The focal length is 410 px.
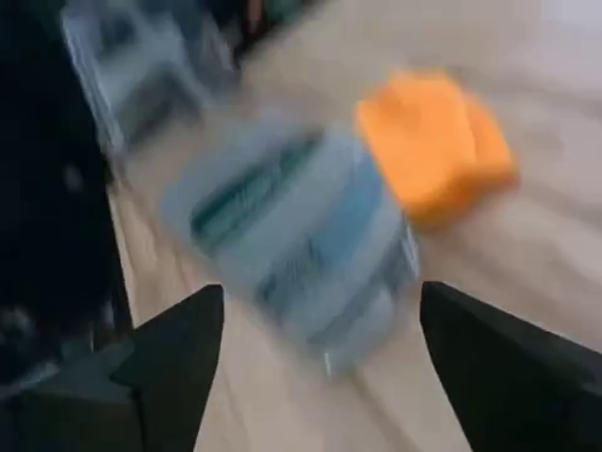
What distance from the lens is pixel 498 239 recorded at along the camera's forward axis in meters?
0.25

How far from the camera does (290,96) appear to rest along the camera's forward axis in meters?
0.54

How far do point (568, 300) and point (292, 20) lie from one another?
646 mm

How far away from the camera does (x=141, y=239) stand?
496mm

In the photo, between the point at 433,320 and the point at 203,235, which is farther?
the point at 203,235

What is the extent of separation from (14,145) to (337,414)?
1.977ft

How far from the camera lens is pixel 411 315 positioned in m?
0.24

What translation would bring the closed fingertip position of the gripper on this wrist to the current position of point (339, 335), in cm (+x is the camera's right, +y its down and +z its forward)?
(1.5, 4.1, 11.6)

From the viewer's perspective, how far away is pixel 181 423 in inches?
2.91

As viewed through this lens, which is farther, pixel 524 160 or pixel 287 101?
pixel 287 101

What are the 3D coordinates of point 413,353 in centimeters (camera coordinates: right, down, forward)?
(6.2, 7.1, 22.9)

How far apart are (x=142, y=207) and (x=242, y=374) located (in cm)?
34.8

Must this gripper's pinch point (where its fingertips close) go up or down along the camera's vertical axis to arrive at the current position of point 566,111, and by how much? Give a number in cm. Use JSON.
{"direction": "up", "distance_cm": 9.8}

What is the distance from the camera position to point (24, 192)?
1.979ft

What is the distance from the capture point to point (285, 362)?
270mm

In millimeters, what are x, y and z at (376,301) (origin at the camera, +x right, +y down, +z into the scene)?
(42, 42, 229)

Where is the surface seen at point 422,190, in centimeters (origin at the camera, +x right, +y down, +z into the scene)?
(7.5, -2.2, 25.7)

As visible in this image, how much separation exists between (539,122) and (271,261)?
9.00 inches

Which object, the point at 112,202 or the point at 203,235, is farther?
the point at 112,202

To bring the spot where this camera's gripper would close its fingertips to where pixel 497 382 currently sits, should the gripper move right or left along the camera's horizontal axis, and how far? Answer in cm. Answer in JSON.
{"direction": "right", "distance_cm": 3.1}

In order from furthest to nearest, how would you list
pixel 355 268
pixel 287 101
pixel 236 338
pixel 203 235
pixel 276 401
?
pixel 287 101 → pixel 236 338 → pixel 276 401 → pixel 355 268 → pixel 203 235

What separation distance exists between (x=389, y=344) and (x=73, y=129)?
584 mm

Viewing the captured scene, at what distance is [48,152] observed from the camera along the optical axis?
600mm

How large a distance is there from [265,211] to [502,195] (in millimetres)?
172

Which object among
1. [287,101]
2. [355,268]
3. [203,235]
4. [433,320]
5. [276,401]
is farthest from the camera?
[287,101]

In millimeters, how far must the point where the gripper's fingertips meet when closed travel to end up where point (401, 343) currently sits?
146

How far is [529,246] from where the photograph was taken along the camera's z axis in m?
0.24
